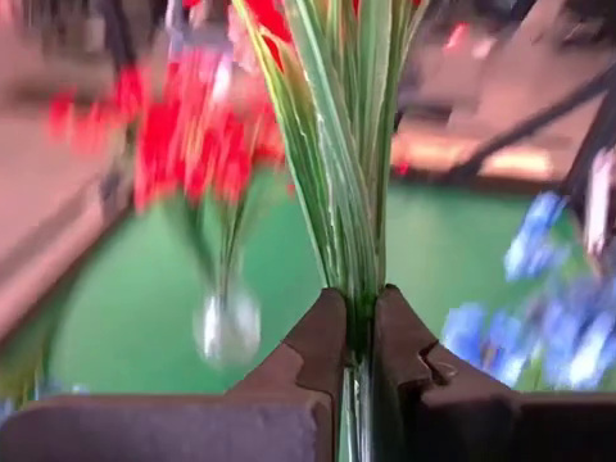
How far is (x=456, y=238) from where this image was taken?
0.643 metres

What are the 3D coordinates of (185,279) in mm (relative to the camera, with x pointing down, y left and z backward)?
(65, 166, -563)

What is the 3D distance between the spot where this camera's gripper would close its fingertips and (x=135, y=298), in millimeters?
491

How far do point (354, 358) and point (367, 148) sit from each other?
5.2cm

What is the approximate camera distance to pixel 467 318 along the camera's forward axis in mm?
522

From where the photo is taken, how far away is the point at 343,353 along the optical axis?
7.4 centimetres

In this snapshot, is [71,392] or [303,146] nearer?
[303,146]

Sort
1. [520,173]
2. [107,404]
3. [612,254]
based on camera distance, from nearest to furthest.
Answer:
[107,404]
[612,254]
[520,173]

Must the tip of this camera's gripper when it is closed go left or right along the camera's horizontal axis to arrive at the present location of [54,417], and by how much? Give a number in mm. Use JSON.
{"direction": "left", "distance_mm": 32}

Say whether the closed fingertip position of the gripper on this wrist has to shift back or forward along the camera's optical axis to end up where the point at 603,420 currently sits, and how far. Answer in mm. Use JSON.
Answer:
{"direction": "back", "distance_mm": 75}

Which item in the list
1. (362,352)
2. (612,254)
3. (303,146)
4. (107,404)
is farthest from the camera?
(612,254)

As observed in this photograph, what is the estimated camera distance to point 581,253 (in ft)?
2.044

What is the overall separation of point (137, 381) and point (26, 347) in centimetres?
14.5

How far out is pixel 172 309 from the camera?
1.710 feet

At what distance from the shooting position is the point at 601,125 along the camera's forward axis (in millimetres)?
631

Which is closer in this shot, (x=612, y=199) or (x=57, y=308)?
(x=57, y=308)

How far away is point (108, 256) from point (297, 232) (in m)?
0.276

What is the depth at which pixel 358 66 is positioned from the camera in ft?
0.340

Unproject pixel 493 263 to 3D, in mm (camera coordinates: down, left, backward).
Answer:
(48, -269, -601)

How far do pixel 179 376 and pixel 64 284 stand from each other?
0.745ft

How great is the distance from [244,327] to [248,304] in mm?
24

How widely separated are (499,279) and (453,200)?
186mm

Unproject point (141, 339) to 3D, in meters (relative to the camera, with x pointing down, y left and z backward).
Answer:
(0.128, 0.196, -0.486)

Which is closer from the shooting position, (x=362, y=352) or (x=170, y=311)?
(x=362, y=352)

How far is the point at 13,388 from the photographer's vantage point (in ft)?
1.393

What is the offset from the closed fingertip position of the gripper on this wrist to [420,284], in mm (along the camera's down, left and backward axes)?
(53, -142, -456)

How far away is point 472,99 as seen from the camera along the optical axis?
924 mm
